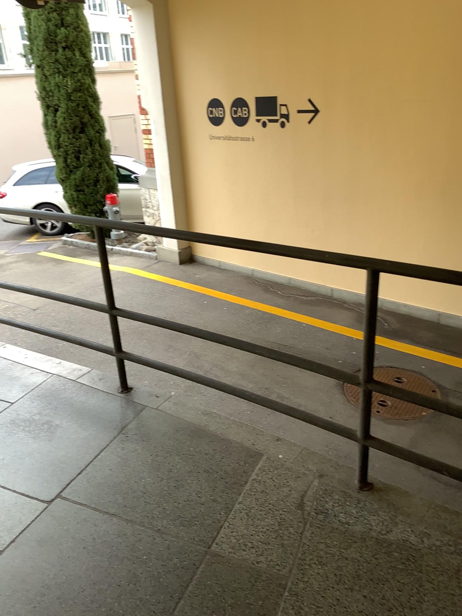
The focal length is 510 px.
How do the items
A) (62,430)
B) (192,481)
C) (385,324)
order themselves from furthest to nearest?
(385,324), (62,430), (192,481)

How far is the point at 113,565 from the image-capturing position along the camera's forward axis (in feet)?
5.69

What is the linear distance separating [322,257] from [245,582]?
1130mm

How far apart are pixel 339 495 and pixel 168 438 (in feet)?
2.66

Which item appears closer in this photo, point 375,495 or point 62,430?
point 375,495

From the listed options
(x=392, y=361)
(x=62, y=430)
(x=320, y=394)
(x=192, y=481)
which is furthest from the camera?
(x=392, y=361)

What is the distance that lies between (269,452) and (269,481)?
18 cm

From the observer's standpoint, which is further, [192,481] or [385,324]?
[385,324]

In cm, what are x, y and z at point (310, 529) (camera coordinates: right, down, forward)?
(29, 81, 182)

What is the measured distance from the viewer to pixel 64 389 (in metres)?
2.78

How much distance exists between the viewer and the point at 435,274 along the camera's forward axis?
1.51 m

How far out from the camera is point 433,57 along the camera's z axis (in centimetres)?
456

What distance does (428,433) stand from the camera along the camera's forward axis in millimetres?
3523

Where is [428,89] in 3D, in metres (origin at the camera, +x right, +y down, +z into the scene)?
(1.87, -2.00, 4.80)

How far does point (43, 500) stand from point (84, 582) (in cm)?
45

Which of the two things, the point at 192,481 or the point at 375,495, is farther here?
the point at 192,481

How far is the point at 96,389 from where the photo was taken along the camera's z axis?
2754 mm

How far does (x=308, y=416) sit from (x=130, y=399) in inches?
42.8

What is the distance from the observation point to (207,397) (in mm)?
3221

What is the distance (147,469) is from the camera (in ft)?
7.06

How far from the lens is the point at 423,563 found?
1.68 m

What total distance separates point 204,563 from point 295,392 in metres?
2.60

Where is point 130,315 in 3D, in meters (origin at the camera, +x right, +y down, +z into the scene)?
(-0.48, 0.07, 2.46)
